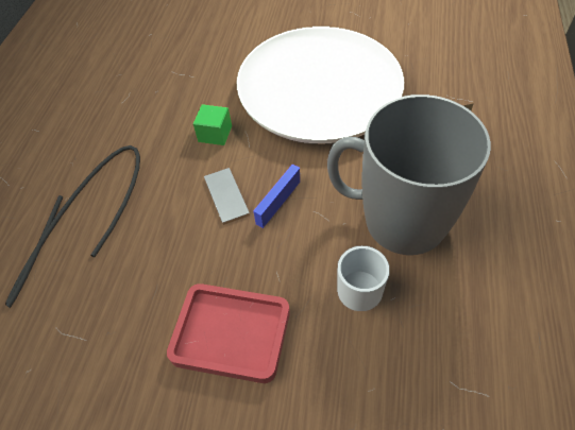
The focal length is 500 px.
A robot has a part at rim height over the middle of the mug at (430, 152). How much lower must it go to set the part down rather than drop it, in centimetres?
11.2 cm
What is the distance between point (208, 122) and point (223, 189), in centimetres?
7.6 cm
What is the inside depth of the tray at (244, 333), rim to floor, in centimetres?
0.8 cm
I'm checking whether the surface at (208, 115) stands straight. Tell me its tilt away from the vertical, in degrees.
90°
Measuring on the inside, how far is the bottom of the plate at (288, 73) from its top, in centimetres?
1.9 cm
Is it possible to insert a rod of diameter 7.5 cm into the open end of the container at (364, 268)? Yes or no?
no
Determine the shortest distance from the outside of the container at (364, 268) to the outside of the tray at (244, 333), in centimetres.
4.5 cm
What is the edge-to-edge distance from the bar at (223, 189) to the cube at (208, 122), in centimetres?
3.6 cm
